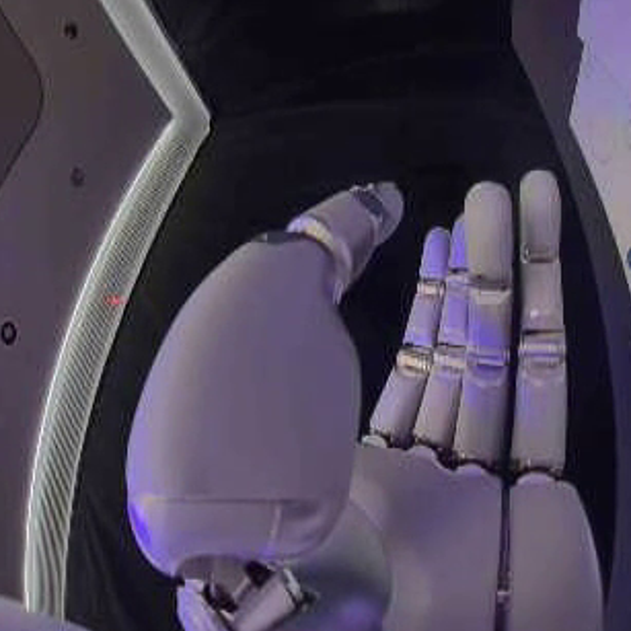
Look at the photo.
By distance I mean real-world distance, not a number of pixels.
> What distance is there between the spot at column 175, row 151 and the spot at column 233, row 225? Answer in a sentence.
Between the spot at column 175, row 151 and the spot at column 233, row 225, the distance is 0.88 meters.
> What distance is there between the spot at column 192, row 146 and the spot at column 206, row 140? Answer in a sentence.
Between the spot at column 192, row 146 and the spot at column 206, row 140, the distance is 0.11 meters.
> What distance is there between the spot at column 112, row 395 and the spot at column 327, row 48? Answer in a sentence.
Between the spot at column 112, row 395 and the spot at column 327, row 48, the distance is 1.67 meters.
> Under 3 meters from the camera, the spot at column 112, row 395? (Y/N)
Y.
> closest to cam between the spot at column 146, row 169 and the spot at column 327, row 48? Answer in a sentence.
From the camera's viewpoint, the closer of the spot at column 146, row 169 and the spot at column 327, row 48 is the spot at column 327, row 48.
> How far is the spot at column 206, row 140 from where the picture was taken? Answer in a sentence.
The spot at column 206, row 140 has a depth from the camera of 1.61 meters.
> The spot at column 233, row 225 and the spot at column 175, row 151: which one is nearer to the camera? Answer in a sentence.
Of the spot at column 233, row 225 and the spot at column 175, row 151, the shallower in depth is the spot at column 233, row 225.
